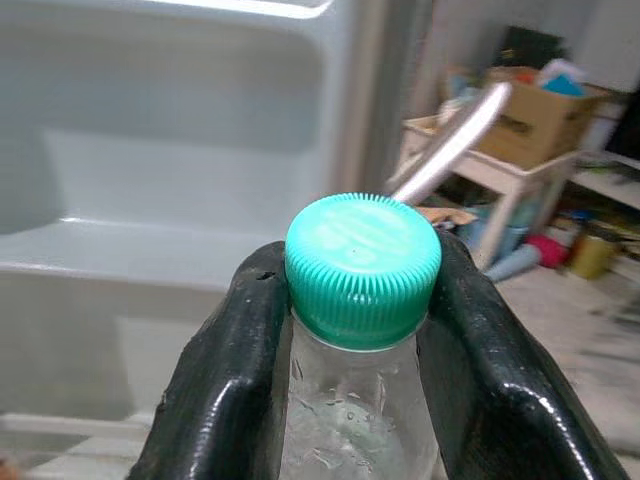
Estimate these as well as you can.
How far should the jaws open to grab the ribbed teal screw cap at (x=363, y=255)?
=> Around 1.1 in, I'd say.
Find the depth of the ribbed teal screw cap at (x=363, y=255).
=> It's about 2.9 in away.
